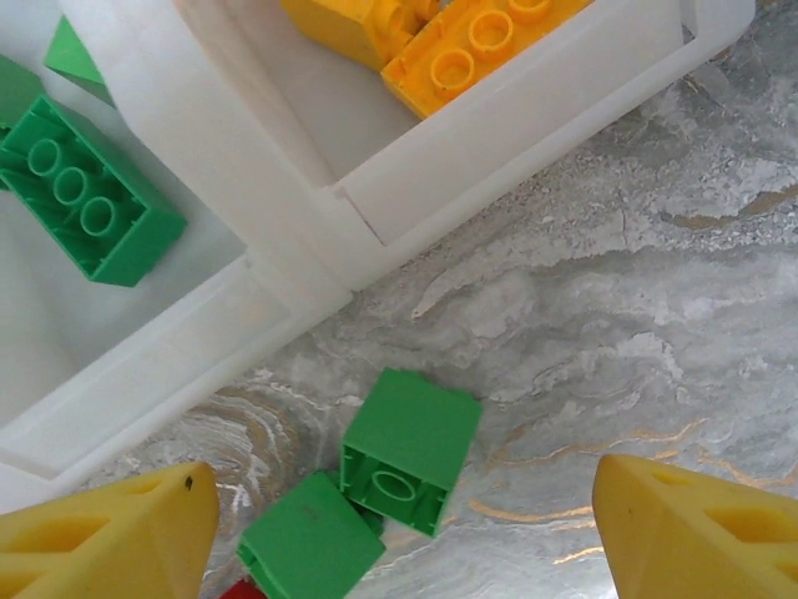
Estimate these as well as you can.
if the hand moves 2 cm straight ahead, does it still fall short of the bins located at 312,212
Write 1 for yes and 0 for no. 1
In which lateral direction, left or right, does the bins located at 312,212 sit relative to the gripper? Left for the bins located at 312,212.
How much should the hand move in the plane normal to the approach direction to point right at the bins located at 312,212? The gripper should go 2.2 cm to the left and 4.2 cm up.
